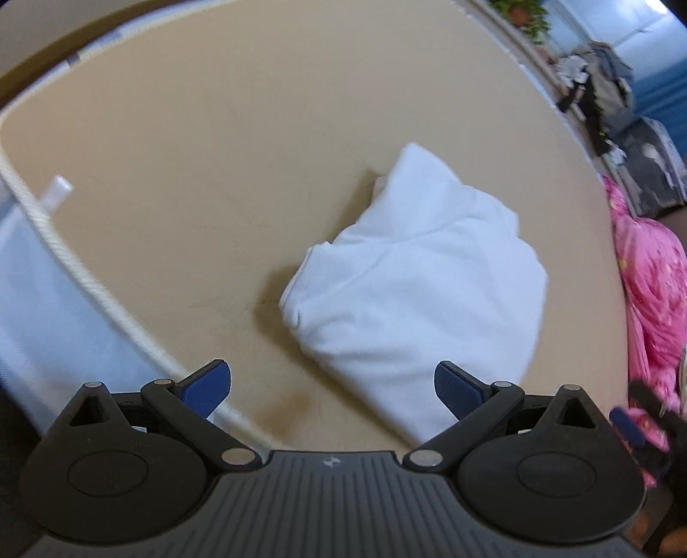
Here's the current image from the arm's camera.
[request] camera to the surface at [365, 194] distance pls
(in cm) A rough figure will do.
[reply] Around 32cm.
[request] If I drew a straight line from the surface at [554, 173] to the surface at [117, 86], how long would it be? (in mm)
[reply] Somewhere around 929mm.
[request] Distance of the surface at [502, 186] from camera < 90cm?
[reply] yes
